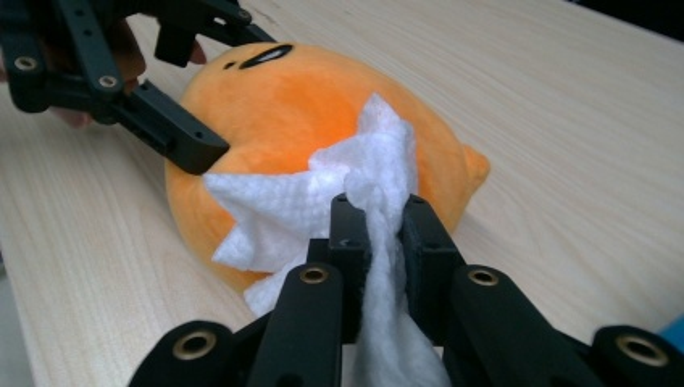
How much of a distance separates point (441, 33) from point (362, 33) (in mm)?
85

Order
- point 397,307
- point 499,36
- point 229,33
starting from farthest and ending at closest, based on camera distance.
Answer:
point 499,36
point 229,33
point 397,307

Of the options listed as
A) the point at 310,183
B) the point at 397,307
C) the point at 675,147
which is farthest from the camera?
the point at 675,147

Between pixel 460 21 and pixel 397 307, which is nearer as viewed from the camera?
pixel 397 307

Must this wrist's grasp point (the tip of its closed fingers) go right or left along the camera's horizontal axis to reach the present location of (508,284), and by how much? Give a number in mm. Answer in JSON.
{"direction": "right", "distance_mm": 23}

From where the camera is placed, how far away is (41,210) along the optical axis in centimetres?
20.4

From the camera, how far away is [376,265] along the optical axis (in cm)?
8.2

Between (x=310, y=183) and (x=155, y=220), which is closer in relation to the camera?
(x=310, y=183)

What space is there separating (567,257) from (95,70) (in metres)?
0.245

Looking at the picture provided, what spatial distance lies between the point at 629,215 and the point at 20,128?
417mm

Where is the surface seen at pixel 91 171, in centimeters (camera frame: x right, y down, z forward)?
(-16.2, -1.4, 22.5)

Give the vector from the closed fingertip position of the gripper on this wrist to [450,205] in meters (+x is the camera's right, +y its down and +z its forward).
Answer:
(0.037, -0.001, 0.034)

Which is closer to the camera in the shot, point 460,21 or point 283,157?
point 283,157

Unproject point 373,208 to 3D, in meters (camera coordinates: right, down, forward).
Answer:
(0.008, 0.004, 0.092)

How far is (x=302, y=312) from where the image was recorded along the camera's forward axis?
5.9 cm

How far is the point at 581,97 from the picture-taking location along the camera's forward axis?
0.996 ft

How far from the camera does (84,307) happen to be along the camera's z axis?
0.554ft

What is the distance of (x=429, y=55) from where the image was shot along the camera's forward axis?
1.109 feet

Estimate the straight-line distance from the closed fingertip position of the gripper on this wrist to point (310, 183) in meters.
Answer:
0.022

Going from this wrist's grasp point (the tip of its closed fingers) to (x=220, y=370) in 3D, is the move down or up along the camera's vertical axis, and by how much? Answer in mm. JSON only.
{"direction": "down", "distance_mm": 19}

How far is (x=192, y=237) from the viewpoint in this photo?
0.487 ft

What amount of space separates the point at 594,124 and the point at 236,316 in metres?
0.300

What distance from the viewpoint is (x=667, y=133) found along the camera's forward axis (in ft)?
0.908

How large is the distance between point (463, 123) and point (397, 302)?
225 mm

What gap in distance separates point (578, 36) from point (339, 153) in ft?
1.332

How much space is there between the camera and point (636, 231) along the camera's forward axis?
0.213 meters

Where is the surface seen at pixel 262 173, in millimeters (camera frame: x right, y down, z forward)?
(-26, -7, 115)
